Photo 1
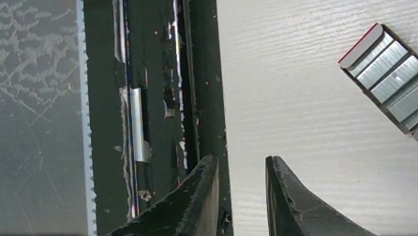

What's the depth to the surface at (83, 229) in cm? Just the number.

42.7

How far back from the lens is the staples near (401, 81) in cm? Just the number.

25.9

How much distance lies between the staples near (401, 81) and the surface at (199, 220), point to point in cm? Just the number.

21.9

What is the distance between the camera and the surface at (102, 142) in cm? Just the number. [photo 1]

41.2

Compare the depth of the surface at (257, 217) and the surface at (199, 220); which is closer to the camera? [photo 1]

surface at (199, 220)

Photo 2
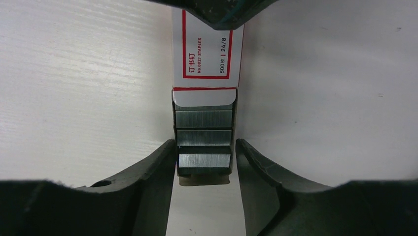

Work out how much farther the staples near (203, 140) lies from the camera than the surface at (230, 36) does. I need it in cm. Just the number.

2.4

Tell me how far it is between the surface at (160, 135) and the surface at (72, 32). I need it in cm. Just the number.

8.0

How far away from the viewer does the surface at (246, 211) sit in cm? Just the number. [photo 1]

33.0

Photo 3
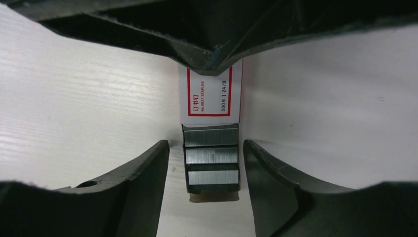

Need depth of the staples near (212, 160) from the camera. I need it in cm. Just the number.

14.9

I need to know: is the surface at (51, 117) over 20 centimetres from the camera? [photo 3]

no

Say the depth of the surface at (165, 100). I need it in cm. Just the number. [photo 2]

13.8

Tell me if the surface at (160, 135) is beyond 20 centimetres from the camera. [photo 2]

no

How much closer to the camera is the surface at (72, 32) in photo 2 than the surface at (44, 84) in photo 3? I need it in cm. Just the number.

2.3

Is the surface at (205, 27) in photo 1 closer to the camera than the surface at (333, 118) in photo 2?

no

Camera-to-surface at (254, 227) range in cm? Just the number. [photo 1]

32.6

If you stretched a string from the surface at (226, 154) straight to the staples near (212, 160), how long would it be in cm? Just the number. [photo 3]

1.1

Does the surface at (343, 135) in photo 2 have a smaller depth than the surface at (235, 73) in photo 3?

no

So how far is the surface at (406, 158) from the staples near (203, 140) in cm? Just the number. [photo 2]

17.3

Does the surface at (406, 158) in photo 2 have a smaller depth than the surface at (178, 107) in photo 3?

no

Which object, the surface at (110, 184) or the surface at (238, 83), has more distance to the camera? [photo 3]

surface at (238, 83)

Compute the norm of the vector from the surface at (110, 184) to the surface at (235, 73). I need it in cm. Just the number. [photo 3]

8.9

